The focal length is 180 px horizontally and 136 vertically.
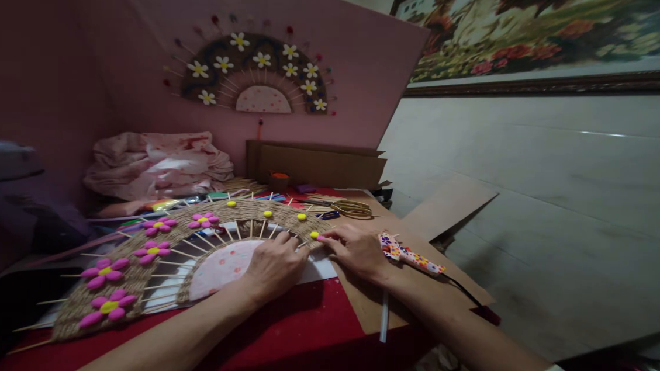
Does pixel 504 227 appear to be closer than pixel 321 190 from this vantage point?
No

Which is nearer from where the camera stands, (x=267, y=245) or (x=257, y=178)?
(x=267, y=245)

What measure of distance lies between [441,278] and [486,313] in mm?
85

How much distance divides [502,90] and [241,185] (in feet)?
5.00

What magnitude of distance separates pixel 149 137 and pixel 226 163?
0.19m

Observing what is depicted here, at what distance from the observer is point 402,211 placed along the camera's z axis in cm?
163.9

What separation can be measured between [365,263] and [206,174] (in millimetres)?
490

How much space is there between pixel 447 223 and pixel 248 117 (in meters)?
1.48

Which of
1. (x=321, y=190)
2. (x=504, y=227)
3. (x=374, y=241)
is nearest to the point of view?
(x=374, y=241)

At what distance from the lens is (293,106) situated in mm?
525

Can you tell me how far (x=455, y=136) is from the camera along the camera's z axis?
1395 millimetres

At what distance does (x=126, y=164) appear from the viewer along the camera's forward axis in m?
0.33

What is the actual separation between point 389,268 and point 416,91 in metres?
1.85

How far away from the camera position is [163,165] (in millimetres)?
360

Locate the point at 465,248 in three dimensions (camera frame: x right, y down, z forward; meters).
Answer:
(0.887, 0.559, 1.323)

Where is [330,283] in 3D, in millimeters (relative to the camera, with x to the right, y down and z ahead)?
(0, 218, 298)

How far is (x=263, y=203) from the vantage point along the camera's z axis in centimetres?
37.2

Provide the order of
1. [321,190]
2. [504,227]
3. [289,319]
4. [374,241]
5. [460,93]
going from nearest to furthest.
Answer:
[289,319], [374,241], [321,190], [504,227], [460,93]

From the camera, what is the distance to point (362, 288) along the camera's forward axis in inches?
11.82

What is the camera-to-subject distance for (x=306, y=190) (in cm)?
60.7

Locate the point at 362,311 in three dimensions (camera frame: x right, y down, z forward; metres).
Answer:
(0.046, 0.246, 0.264)

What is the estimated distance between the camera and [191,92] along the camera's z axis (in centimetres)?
40.5
